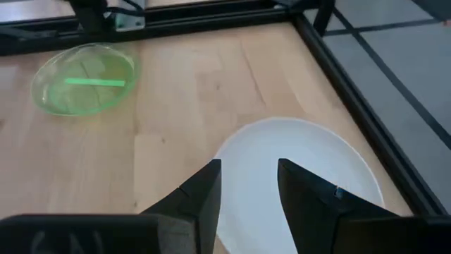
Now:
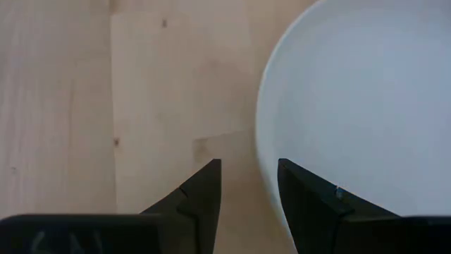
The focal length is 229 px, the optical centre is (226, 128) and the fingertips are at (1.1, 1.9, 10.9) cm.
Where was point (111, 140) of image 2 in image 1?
[132, 202]
